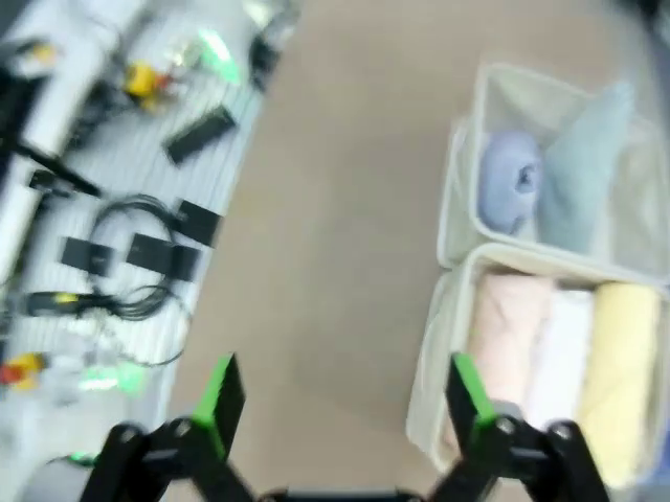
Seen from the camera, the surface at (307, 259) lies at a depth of 19.1 inches.
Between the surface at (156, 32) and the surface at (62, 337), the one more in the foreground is the surface at (62, 337).
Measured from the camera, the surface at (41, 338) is 24.0 inches away.
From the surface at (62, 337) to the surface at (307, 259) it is 21.2 inches.
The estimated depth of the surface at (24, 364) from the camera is 21.7 inches.
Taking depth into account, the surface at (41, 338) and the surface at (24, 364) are 2.9 inches apart.
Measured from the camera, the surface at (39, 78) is 27.1 inches away.
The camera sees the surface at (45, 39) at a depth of 28.4 inches.
